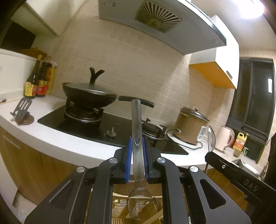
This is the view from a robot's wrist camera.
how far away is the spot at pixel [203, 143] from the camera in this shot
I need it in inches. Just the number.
33.7

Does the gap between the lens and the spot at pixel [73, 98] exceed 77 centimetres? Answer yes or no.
No.

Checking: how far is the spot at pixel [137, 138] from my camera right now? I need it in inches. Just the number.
4.5

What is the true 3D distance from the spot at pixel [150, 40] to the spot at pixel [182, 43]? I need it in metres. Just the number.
0.284

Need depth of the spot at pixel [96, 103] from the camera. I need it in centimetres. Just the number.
46.8

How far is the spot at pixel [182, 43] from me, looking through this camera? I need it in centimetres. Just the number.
69.8

